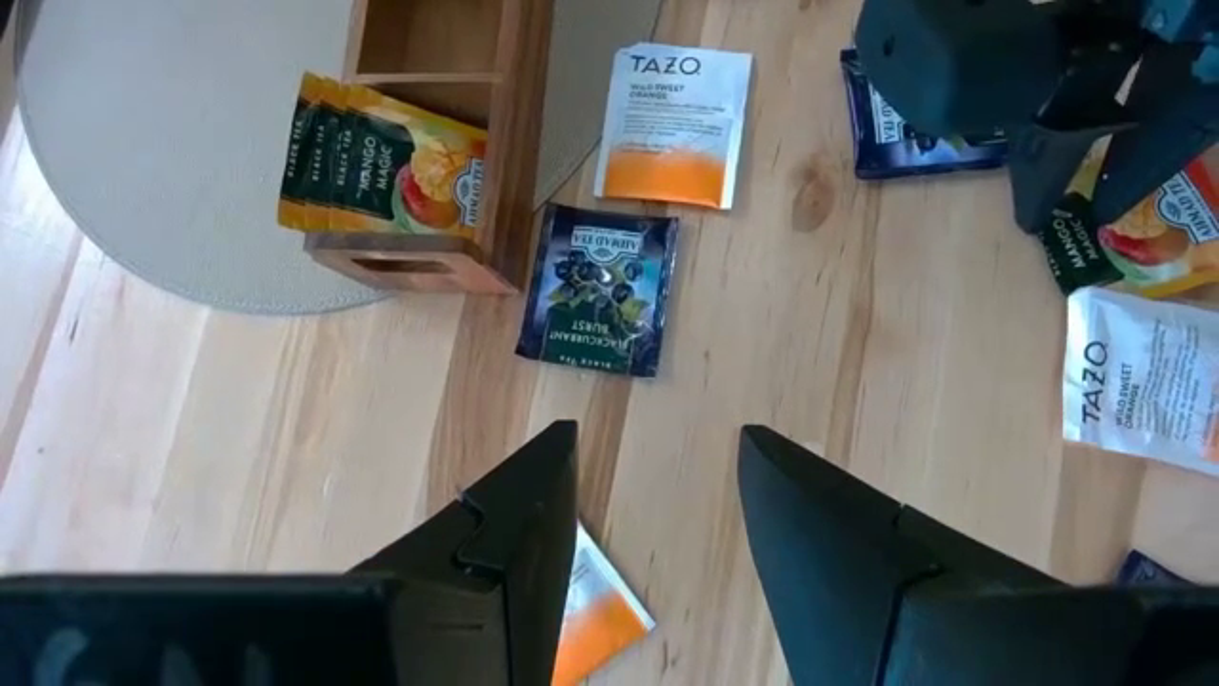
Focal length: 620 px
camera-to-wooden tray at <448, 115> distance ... 0.274 meters
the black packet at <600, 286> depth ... 0.291 meters
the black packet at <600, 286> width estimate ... 0.064 meters
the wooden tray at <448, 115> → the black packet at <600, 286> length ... 0.102 meters
